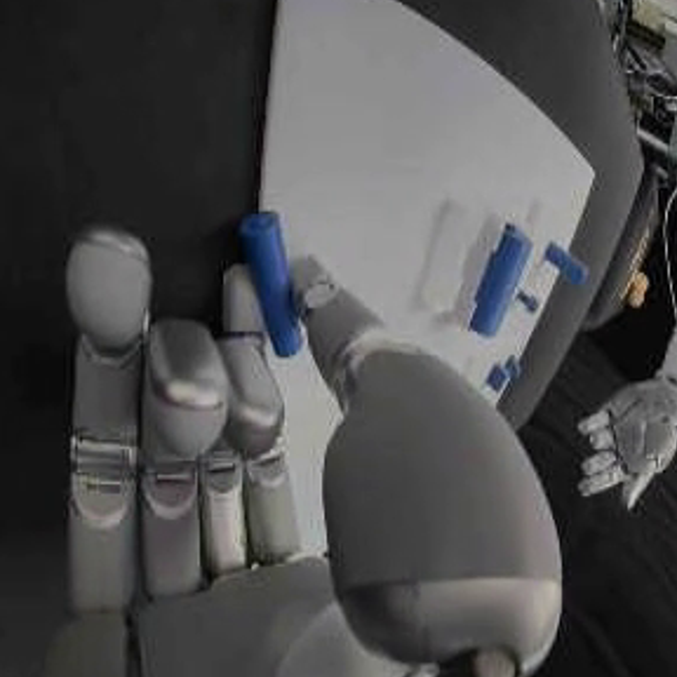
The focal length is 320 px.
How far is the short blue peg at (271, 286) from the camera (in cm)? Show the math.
Actual span: about 5.8 cm
Edges: (255, 212), (286, 357)
Span in pixels = sqrt((286 - 255)^2 + (357 - 212)^2) = 148 px
Distance = focal length * actual span / span in pixels = 320 * 5.8 / 148 = 12.5 cm
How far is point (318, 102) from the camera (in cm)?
9.9
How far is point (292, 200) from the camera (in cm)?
11.7
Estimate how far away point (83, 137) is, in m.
0.074
